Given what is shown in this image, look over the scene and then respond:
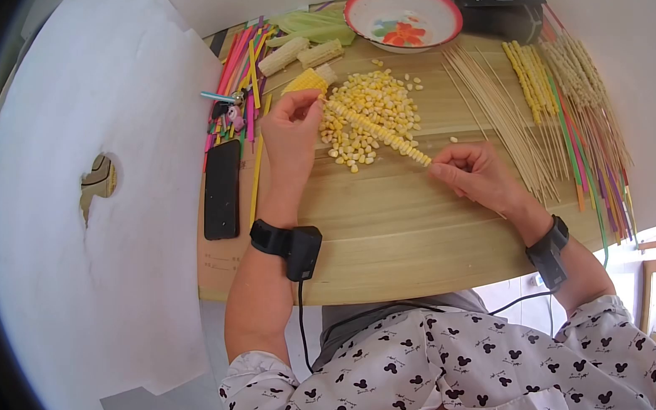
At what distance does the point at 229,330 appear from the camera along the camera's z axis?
11.97 inches

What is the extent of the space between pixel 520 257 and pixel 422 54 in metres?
0.376

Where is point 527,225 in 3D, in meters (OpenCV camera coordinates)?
(0.237, 0.029, 0.240)

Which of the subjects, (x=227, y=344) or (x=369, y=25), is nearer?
(x=227, y=344)

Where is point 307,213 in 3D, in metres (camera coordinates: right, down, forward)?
(-0.029, 0.013, 0.368)

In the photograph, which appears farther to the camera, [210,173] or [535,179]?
[210,173]

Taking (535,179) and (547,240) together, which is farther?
(535,179)

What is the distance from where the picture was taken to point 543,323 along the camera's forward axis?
0.767m

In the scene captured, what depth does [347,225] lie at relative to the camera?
350 millimetres

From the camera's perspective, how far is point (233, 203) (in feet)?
1.257

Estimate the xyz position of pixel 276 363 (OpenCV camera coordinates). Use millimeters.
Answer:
(-68, 186, 258)

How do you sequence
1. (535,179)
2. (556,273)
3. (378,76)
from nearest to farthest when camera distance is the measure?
(556,273), (535,179), (378,76)

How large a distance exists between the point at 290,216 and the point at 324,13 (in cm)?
41.8

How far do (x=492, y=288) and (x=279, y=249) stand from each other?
3.260ft

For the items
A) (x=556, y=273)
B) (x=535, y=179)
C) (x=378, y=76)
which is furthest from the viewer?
(x=378, y=76)

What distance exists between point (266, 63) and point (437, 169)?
356mm

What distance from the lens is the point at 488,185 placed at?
24.9cm

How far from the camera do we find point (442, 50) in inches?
14.52

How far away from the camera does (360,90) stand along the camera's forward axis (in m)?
0.369

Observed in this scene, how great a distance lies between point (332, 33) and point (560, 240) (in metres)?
0.505

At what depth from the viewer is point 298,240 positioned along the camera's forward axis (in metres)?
0.295

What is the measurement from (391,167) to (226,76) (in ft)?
1.225

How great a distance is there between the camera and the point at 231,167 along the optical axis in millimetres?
395
